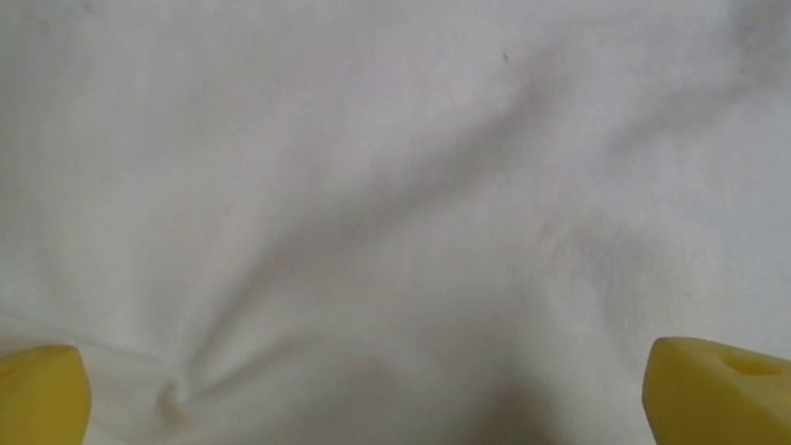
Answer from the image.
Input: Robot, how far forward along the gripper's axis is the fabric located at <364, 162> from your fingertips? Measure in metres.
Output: 0.053 metres
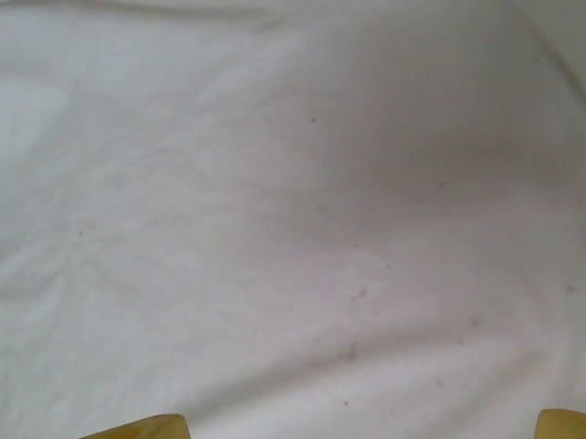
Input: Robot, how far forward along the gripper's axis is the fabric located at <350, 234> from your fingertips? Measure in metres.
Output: 0.104 metres
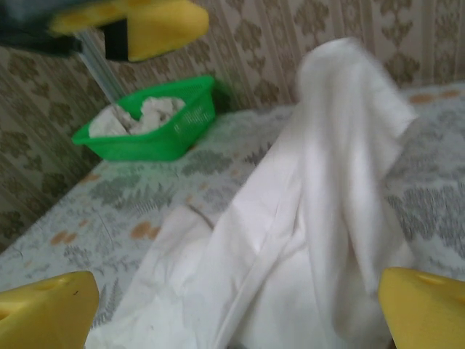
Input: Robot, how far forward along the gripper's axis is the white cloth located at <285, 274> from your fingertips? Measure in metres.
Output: 0.123 metres
